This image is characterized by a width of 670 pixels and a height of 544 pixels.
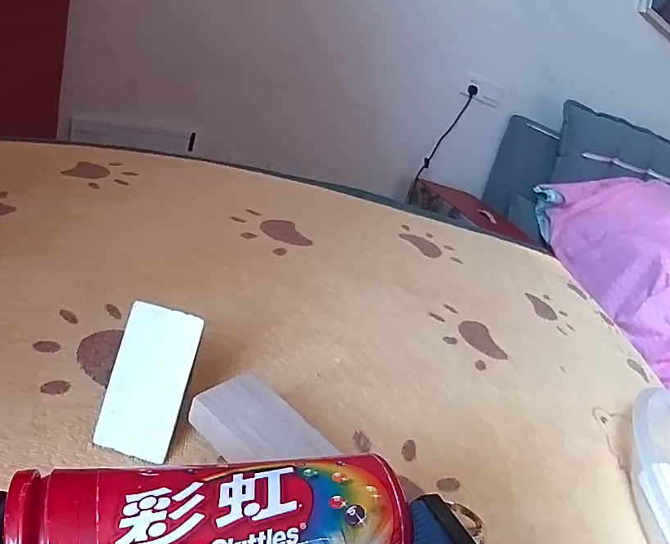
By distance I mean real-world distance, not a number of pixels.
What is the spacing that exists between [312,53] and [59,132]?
33.38 inches

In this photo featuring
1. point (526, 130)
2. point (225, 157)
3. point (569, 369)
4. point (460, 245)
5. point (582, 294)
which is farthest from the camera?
point (526, 130)

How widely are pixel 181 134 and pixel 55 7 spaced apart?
23.45 inches

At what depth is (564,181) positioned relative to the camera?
170.5 centimetres

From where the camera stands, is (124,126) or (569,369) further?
(124,126)

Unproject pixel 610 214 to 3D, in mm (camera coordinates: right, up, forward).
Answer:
(933, 225, 1498)

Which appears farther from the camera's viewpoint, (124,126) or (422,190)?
(422,190)

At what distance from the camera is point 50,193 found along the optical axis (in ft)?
1.070

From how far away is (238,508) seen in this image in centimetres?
9.2

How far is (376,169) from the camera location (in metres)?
1.752

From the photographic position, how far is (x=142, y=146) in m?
1.509

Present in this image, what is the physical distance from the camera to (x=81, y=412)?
0.175 meters

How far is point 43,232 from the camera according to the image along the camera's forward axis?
0.279 meters

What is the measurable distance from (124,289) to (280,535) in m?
0.198

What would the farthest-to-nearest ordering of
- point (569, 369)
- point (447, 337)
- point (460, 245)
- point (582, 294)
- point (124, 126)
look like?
point (124, 126), point (582, 294), point (460, 245), point (569, 369), point (447, 337)

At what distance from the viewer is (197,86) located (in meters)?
1.474

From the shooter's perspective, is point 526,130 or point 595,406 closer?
point 595,406

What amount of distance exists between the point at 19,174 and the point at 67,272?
15.8 cm

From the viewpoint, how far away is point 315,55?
1526 mm

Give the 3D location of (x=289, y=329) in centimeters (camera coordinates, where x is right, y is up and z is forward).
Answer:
(-2.5, -3.1, 27.4)

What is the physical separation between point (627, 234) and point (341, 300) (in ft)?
4.512

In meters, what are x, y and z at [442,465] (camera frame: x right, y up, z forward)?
(0.055, -0.089, 0.225)

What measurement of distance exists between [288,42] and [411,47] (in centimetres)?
41.2
